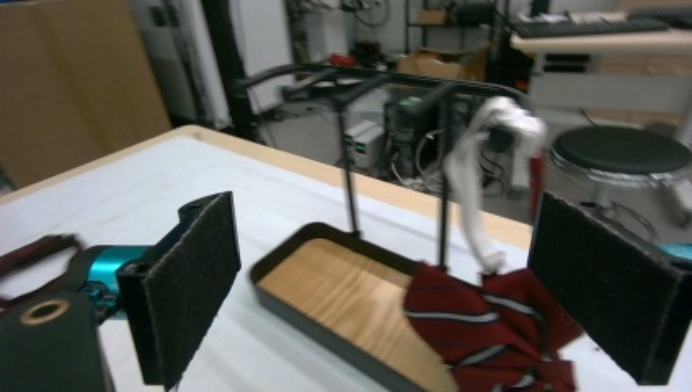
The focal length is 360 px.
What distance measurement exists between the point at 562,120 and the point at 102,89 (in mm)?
2453

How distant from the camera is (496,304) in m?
0.187

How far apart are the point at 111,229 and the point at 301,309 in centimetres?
30.0

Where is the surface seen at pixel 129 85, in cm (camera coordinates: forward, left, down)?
(178.2, 109.7, -55.3)

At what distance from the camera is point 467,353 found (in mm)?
198

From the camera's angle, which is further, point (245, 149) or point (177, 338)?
point (245, 149)

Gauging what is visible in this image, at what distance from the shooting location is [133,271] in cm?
6.0

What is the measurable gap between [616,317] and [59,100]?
2.073 meters

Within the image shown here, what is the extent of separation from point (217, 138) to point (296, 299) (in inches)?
19.91

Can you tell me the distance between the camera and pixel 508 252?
35.2 cm

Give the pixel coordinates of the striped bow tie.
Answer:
(490, 332)

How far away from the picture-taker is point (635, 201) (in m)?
1.427

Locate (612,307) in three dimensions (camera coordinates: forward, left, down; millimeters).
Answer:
(69, -53, 22)

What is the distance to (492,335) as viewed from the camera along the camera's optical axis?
18.7cm

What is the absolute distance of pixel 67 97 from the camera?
160.2 centimetres

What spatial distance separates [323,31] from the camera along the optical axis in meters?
2.903

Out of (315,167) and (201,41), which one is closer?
(315,167)

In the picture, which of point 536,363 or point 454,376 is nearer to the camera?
point 536,363
